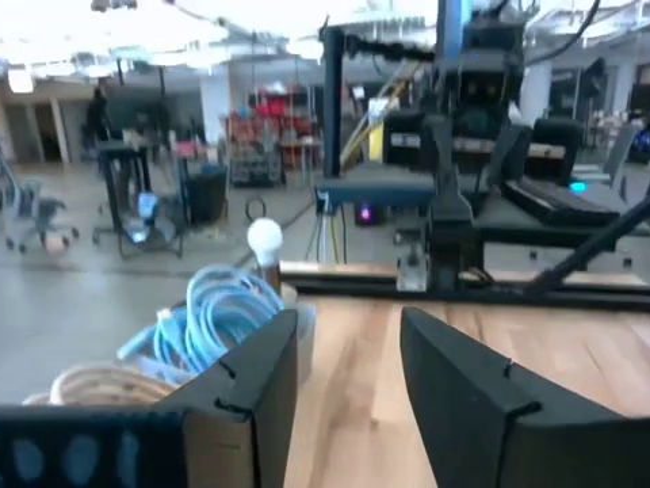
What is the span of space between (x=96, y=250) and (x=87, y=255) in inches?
4.50

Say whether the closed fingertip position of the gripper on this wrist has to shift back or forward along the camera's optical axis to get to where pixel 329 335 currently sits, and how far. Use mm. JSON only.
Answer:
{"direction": "forward", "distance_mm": 430}

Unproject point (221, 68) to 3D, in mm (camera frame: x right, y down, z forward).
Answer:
(-983, -1659, 4119)

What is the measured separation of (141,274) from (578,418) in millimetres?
2977

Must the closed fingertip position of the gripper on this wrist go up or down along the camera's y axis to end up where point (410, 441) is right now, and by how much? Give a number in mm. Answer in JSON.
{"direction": "down", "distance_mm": 152}

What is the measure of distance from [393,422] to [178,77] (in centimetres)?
436.6

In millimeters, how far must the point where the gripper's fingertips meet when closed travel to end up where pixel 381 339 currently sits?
433

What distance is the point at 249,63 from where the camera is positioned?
4.132 m

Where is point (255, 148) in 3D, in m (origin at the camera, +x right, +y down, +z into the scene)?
(-0.704, -0.957, 4.391)

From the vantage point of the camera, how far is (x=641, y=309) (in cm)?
62.5

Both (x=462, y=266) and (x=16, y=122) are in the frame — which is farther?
(x=16, y=122)

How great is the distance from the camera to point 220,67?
13.497ft

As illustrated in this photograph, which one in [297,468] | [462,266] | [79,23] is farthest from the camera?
[79,23]

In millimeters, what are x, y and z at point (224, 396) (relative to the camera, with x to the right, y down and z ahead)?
(-15, 22, 63)

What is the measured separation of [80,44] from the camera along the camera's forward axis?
401.1 centimetres

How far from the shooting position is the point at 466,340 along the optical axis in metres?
0.085

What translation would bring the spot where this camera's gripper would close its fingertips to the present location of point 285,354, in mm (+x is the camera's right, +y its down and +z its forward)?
(-14, 0, -29)

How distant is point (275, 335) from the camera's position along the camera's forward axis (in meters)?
0.088

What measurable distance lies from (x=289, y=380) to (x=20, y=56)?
5.243 m

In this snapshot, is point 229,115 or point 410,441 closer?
point 410,441

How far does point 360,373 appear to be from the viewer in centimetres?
47.1

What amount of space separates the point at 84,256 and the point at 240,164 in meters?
1.827

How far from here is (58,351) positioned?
1.997 metres

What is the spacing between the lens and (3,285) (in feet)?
8.690

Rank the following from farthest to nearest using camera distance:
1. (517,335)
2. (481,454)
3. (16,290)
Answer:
(16,290)
(517,335)
(481,454)

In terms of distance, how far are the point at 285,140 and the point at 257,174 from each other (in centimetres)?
43.8

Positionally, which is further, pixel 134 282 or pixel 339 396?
pixel 134 282
